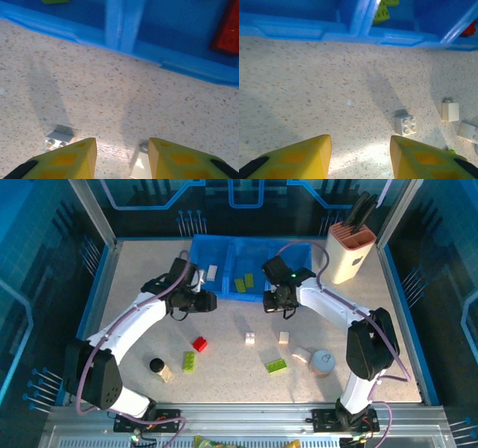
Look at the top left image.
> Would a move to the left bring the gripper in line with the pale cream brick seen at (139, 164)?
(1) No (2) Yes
1
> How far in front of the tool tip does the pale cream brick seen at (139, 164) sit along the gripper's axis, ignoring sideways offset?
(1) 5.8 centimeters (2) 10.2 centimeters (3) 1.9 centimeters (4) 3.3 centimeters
1
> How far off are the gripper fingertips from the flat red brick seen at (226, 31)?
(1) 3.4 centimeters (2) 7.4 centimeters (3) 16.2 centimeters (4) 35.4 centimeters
3
